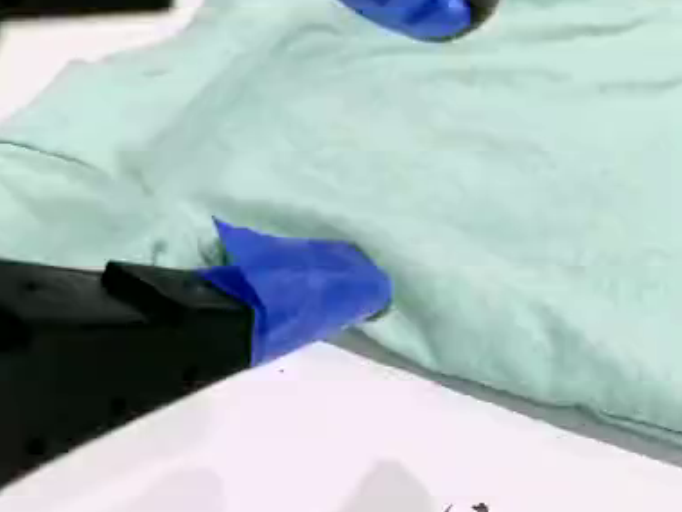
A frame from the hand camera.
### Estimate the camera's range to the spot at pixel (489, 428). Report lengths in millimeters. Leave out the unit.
146

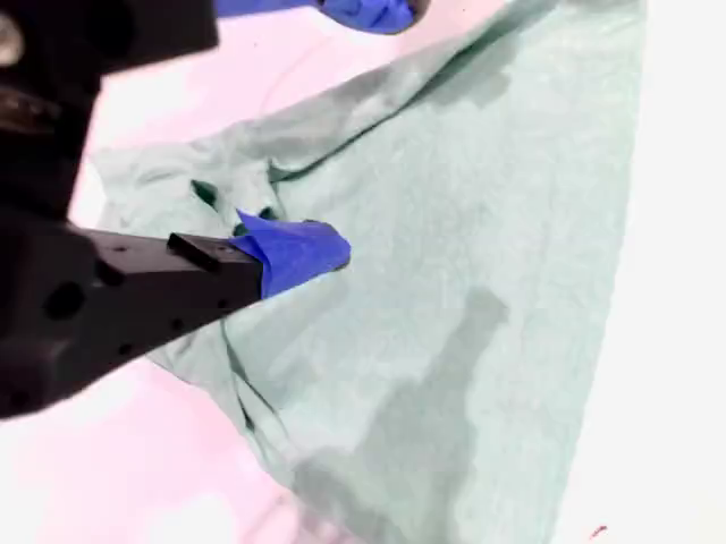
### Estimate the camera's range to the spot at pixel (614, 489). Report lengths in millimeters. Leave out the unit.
145

